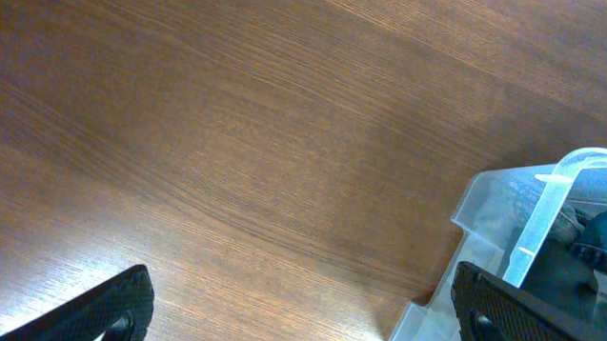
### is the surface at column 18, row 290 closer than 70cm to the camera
Yes.

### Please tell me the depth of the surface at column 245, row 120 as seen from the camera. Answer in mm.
About 343mm.

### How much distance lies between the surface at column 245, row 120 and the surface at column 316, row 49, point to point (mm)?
About 112mm.

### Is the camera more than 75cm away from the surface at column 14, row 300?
No.

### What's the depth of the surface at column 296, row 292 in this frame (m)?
About 0.350m from the camera.

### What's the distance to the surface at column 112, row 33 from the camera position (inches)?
13.3in.

